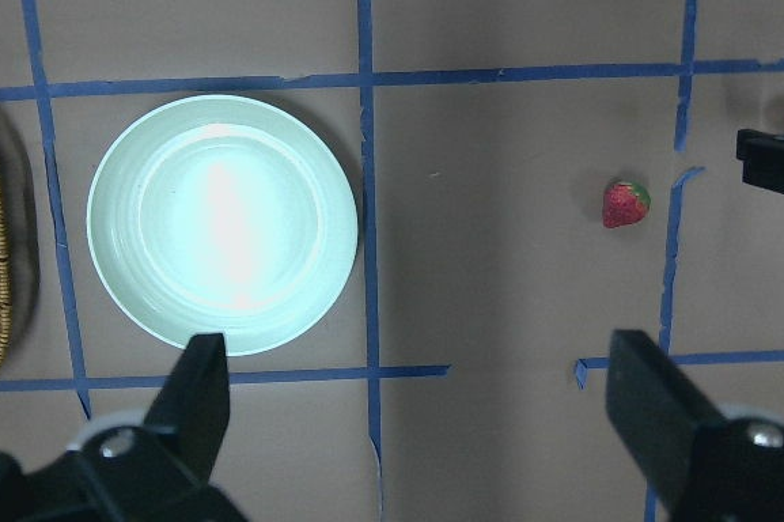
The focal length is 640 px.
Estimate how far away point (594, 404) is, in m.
0.527
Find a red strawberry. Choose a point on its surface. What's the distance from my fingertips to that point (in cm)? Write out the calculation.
Where the fingertips would meet: at (416, 348), depth ~ 15.9 cm
Red strawberry: at (627, 199), depth ~ 46.4 cm
Forward = object depth - fingertip depth = 46.4 - 15.9 = 30.5 cm
Right of the fingertips ~ 17.5 cm
Down from the fingertips ~ -3.5 cm
Distance = sqrt(forward**2 + right**2 + down**2) = sqrt(30.5**2 + 17.5**2 + (-3.5)**2) = 35.3 cm
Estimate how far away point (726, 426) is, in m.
0.108
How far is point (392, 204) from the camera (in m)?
0.488
